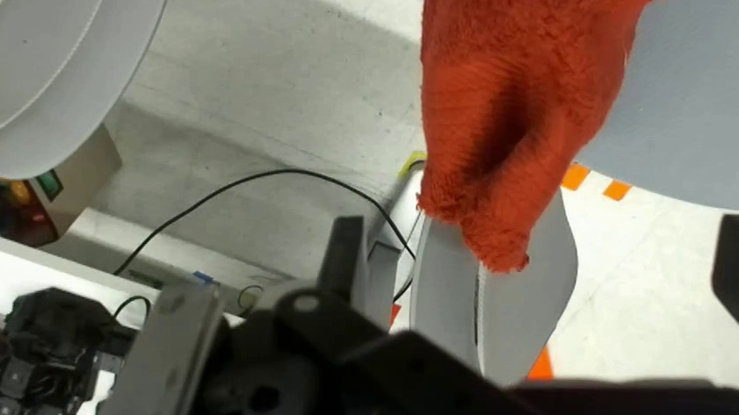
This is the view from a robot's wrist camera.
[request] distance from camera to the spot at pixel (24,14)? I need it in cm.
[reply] 55.9 centimeters
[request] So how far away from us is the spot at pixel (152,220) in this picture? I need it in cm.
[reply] 166.7 centimeters
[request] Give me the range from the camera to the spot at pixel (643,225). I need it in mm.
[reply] 1445 millimeters
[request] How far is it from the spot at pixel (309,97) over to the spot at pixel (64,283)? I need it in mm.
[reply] 667 millimeters
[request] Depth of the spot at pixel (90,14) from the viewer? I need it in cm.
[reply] 40.5 centimeters
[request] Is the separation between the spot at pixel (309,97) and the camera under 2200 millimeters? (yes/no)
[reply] Yes
